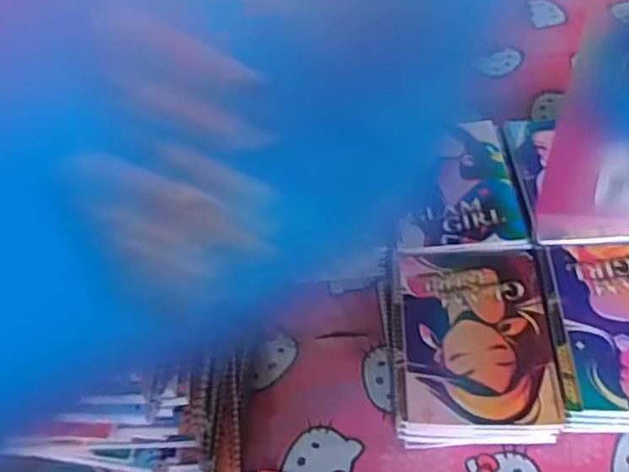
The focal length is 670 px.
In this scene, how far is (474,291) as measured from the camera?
71.6cm

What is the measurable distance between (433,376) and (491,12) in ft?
2.27

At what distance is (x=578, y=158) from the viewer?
465 millimetres

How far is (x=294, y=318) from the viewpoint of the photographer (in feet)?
2.48

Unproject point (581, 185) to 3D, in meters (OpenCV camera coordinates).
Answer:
(0.185, -0.035, 0.458)

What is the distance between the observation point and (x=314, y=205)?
0.78m

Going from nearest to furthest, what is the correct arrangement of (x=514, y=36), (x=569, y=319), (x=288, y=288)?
(x=569, y=319) → (x=288, y=288) → (x=514, y=36)

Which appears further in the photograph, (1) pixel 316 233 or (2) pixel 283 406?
(1) pixel 316 233

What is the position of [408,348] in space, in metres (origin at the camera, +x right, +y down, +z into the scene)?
(0.096, 0.114, 0.674)

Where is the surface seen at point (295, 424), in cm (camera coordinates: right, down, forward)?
(-1.9, 19.3, 68.2)

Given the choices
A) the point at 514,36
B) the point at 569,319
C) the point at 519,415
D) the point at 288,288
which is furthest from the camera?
the point at 514,36

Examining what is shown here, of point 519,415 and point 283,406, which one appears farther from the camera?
point 283,406

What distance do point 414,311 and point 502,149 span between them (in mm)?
266

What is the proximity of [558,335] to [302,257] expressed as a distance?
294mm

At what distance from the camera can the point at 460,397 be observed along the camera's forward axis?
638 millimetres

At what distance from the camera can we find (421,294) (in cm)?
71.5

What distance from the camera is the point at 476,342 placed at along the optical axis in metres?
0.67

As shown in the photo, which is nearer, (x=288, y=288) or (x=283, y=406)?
(x=283, y=406)

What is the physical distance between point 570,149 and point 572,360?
0.896 ft

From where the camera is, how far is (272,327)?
748 mm

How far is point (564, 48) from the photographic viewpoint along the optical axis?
102.7 cm

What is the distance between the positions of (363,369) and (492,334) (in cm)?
14.2

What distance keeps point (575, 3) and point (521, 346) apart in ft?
2.31
